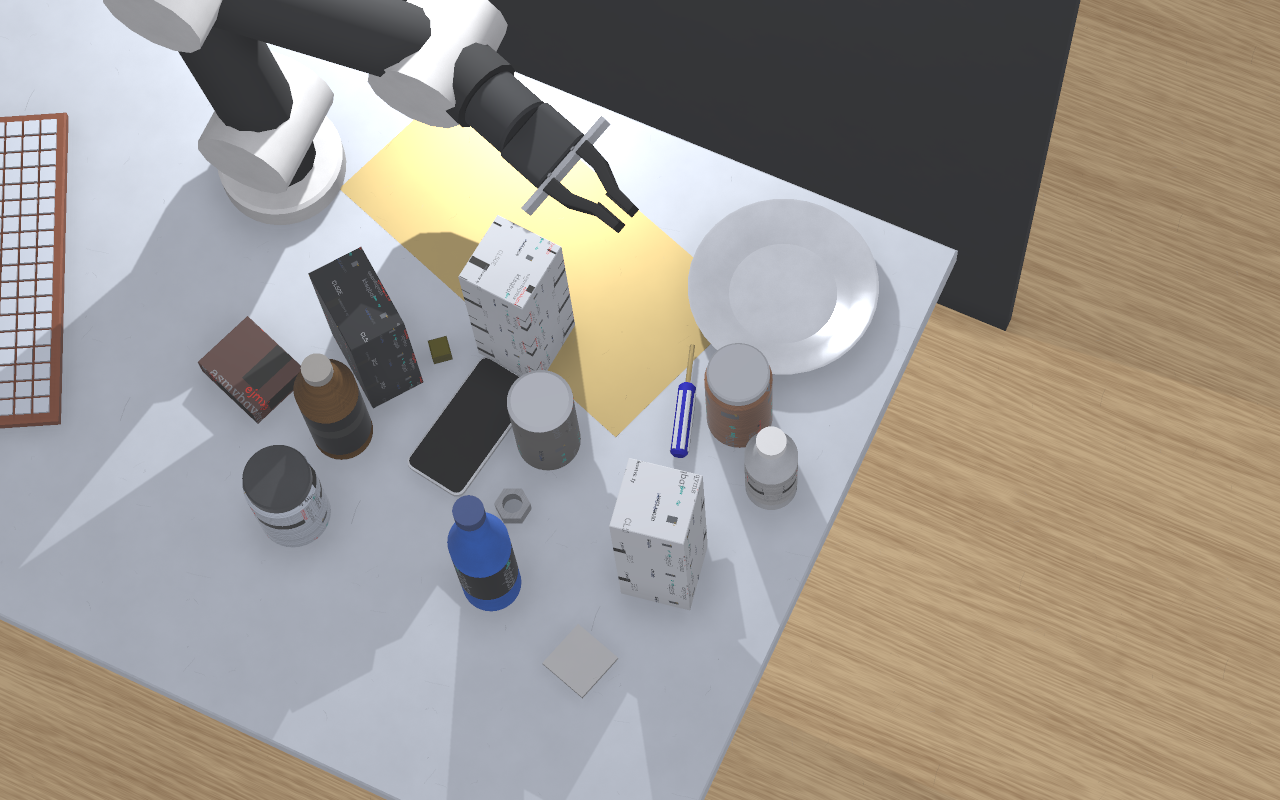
How far apart are the nut @ x=508, y=496 and the tile @ x=580, y=661 in real space, point to point in feet? Answer: 0.6 feet
Give me the depth of the spot at x=543, y=357. [feet] Answer: 9.1 feet
How far is the nut @ x=508, y=496 from where the picture was taken in feet? Answer: 9.0 feet
Need depth of the spot at x=767, y=351 from the camera. [feet] Answer: 9.2 feet
How much distance separates the camera from the jar @ x=286, y=496 in feet? Answer: 8.7 feet
